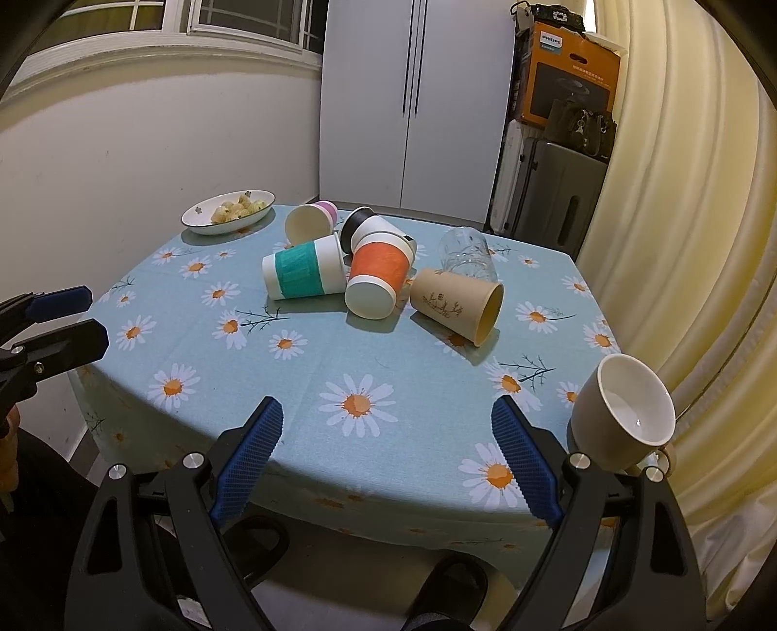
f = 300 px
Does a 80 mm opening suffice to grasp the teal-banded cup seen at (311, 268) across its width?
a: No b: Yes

b: Yes

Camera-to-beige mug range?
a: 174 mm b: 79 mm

a: 174 mm

